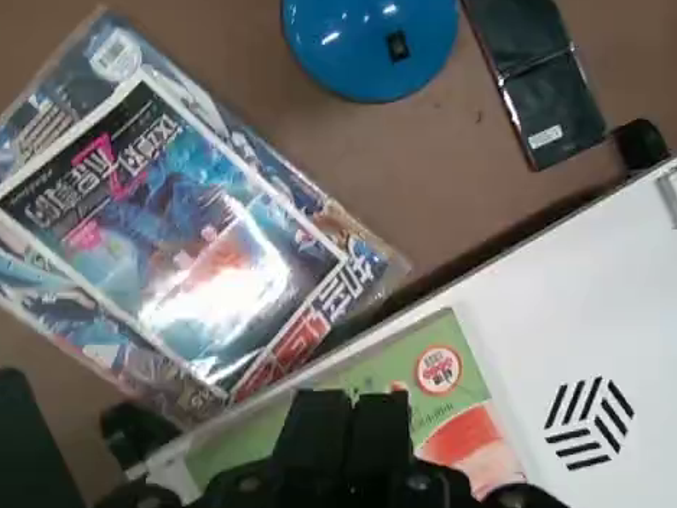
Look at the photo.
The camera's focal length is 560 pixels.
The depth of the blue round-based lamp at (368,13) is 43.0 cm.
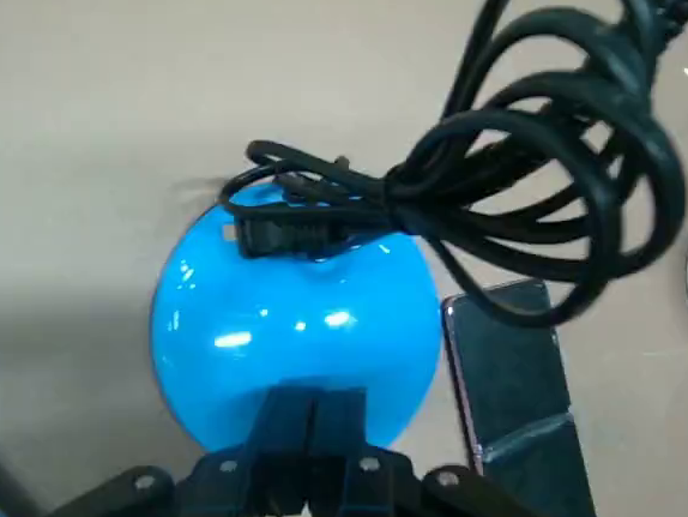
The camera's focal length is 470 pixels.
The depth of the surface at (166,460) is 19.0 cm.
